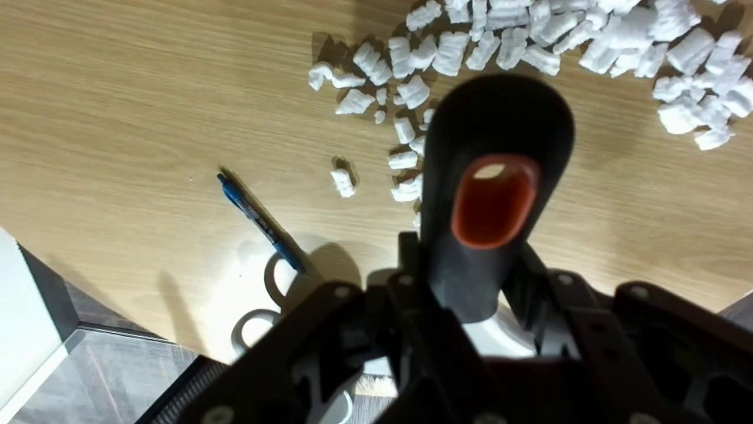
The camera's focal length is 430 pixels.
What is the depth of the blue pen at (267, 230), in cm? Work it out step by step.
Physical size: about 13.6 cm
Edges: (218, 174), (304, 273)
Size in the image = sqrt((304 - 218)^2 + (273 - 174)^2) = 131 px
Depth = focal length * physical size / size in the image = 430 * 13.6 / 131 = 44.6 cm
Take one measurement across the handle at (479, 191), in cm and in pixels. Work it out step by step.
Physical size: about 3.6 cm
Edges: (423, 164), (537, 219)
Size in the image = sqrt((537 - 423)^2 + (219 - 164)^2) = 127 px
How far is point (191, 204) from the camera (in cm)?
44.3
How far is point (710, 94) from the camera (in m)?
0.320
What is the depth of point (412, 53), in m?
0.331
